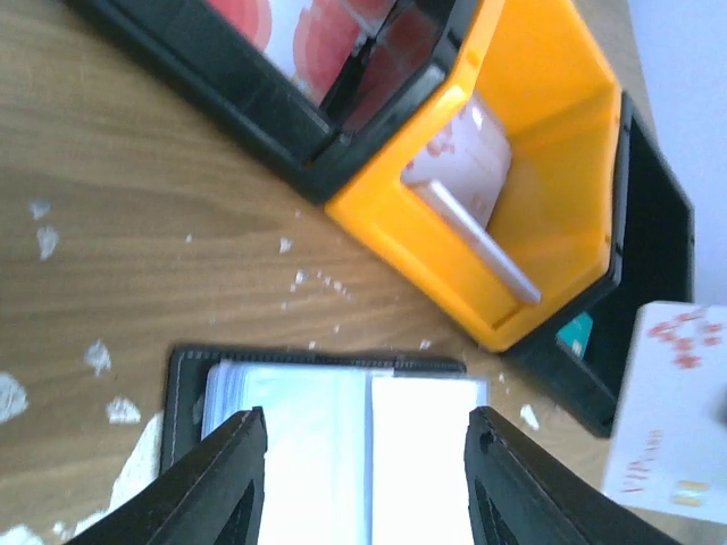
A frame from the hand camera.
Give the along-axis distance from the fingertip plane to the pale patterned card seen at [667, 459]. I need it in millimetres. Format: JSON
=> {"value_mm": 42}
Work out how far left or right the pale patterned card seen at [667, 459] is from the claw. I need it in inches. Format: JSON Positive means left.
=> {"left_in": -4.2}
